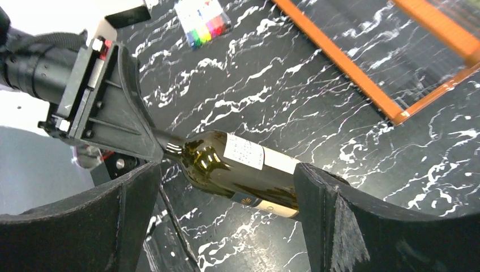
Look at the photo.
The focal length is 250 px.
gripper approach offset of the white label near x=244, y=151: 8 cm
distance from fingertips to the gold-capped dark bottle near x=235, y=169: 11 cm
